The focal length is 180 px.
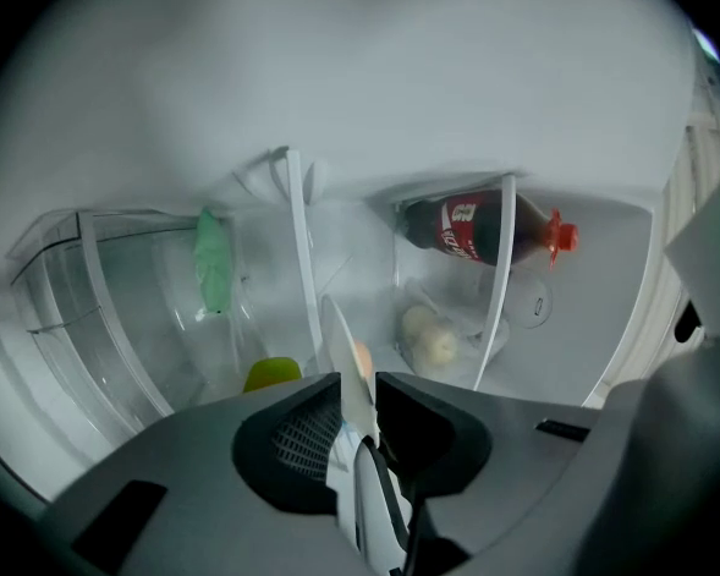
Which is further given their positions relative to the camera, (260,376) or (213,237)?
(260,376)

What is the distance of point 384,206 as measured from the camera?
0.381m

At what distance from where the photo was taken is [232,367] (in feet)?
1.120

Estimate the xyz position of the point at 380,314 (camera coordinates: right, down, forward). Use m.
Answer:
(0.054, 0.070, 0.470)

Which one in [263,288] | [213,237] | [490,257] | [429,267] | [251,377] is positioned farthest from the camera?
[429,267]

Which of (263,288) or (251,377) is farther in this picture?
(263,288)

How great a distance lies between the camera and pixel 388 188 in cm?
25.7

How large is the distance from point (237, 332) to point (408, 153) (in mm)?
426

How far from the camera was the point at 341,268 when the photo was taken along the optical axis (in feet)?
1.329

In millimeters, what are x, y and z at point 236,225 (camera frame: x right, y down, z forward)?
(-244, -122, 312)

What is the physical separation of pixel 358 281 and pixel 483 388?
380mm

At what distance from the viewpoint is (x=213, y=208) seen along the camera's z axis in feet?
0.668

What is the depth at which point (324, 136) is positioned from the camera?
0.273 ft

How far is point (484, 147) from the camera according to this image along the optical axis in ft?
0.303

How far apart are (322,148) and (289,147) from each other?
0.021m

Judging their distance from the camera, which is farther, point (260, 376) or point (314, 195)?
point (260, 376)

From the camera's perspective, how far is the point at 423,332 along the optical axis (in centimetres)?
37.5

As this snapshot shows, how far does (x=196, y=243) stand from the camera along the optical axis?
0.680 feet

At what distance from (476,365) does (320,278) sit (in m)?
0.333

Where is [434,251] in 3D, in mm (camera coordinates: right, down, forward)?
(191, -94, 445)

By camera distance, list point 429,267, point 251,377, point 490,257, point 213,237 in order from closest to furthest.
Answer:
point 490,257, point 213,237, point 251,377, point 429,267

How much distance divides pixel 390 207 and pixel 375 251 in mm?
105

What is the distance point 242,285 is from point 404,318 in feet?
1.265
